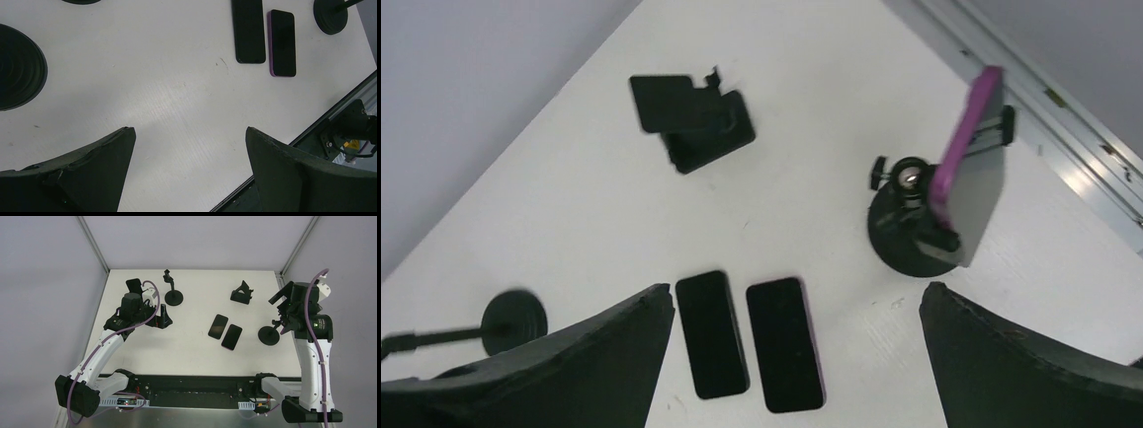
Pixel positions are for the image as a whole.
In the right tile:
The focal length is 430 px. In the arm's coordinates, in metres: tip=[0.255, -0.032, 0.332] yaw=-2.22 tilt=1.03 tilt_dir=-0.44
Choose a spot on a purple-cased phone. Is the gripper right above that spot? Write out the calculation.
Purple-cased phone: pixel (972, 178)
Where the gripper would land: (895, 289)
Gap right in the picture ≈ 0.065 m
Gap up in the picture ≈ 0.057 m
Picture right, in the arm's axes = (cos(yaw), sin(yaw)) = (cos(-2.22), sin(-2.22)) = (-0.605, -0.797)
Picture up, in the arm's axes = (-sin(yaw), cos(yaw)) = (0.797, -0.605)
Move = gap right × picture right + gap up × picture up = 0.065 × (-0.605, -0.797) + 0.057 × (0.797, -0.605) = (0.006, -0.086) m
Goal = tip + move = (0.255, -0.032) + (0.006, -0.086) = (0.261, -0.118) m
Length of the move = √(0.006² + (-0.086)²) = 0.086 m
Lined up (within 0.02 m)? 0.086 ≥ 0.02, so no
